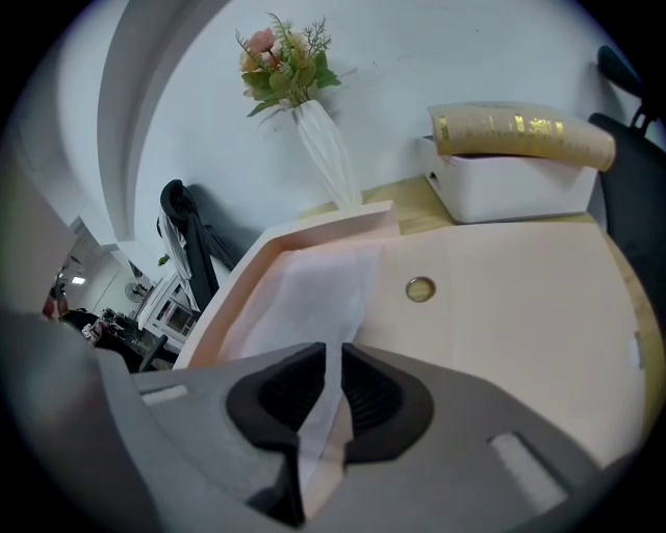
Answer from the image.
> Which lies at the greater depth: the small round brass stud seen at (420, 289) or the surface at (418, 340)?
The small round brass stud seen at (420, 289).
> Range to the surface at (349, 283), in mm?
191 millimeters.
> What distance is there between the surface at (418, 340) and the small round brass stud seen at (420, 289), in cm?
5.1 centimeters.
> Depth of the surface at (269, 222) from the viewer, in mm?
513 millimeters.
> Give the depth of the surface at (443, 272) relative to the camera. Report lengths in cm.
14.6 centimeters.
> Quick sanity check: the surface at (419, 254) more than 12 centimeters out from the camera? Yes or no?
Yes.
